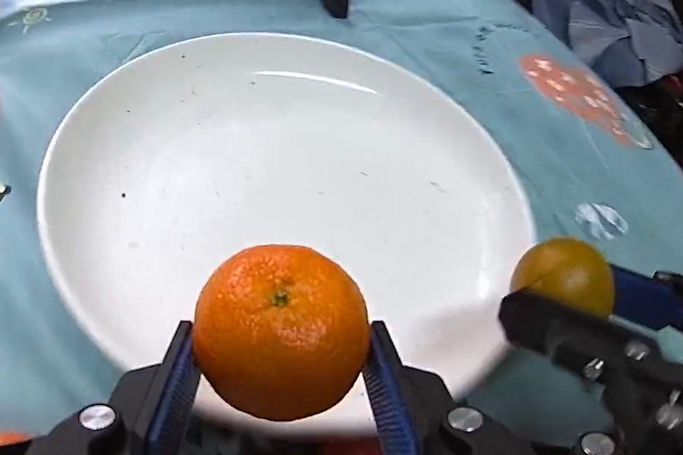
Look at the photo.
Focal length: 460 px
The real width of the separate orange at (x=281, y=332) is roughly 4.2 centimeters.
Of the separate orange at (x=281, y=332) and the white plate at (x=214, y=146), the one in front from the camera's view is the separate orange.
